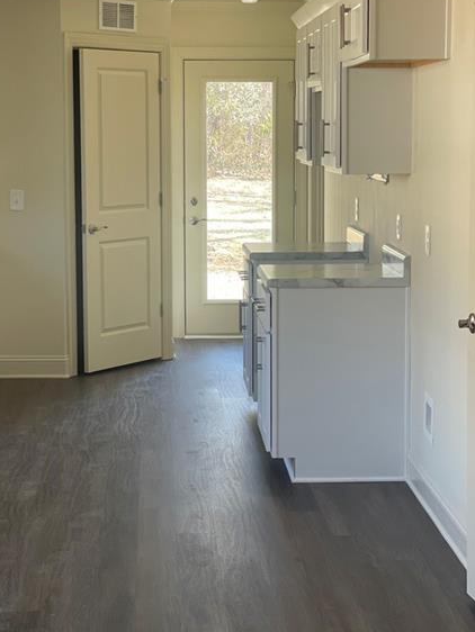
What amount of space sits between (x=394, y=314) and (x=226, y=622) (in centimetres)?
183

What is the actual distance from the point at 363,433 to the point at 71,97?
3304 millimetres

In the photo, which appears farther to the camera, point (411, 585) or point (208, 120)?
point (208, 120)

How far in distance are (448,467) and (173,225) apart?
4.67 meters

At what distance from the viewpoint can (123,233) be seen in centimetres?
742

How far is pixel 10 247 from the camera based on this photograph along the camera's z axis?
7.19 m

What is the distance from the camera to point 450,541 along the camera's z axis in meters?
4.15

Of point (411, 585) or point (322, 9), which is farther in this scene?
point (322, 9)

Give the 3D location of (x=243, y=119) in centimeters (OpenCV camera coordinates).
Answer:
(5, -148, 852)

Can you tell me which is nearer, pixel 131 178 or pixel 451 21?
pixel 451 21

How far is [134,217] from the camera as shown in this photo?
24.5 feet

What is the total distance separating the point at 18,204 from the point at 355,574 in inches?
159

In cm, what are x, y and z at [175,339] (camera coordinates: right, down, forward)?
(-48, 18, 863)

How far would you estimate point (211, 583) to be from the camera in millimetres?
3804

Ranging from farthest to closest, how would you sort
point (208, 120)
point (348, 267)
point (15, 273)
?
1. point (208, 120)
2. point (15, 273)
3. point (348, 267)

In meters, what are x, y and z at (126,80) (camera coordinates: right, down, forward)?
(-0.71, -1.52, 7.29)

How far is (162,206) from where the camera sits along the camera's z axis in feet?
25.0

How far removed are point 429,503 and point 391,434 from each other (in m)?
0.49

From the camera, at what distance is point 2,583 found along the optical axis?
12.5 feet

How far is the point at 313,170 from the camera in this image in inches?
324

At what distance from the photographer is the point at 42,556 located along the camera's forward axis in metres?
4.06

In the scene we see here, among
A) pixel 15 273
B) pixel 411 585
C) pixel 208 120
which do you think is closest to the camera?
pixel 411 585

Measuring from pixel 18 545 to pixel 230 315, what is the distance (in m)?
4.66
